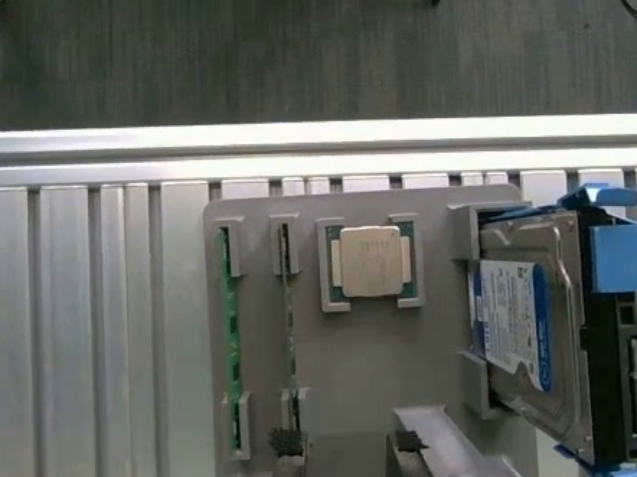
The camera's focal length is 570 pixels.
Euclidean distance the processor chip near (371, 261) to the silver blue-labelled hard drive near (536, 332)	11.8 cm
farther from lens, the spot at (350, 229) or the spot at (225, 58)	The spot at (225, 58)
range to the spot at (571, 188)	38.6 cm
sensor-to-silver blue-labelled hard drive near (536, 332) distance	26.2 cm
